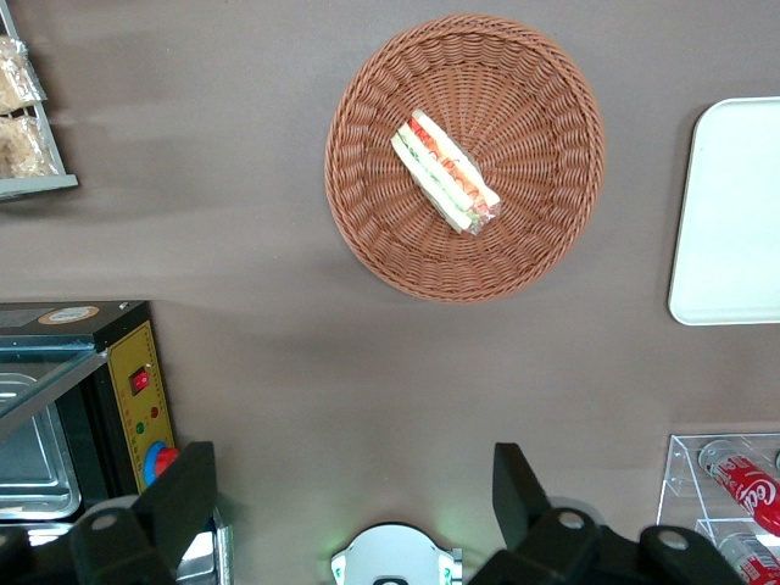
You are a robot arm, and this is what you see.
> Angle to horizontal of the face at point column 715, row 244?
Roughly 0 degrees.
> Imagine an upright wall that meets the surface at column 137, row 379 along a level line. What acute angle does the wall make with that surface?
Roughly 1 degree.
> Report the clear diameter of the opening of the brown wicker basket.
Roughly 0.275 metres.
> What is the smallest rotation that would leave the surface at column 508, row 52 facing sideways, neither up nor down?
Roughly 24 degrees.
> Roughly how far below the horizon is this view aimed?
Roughly 72 degrees.
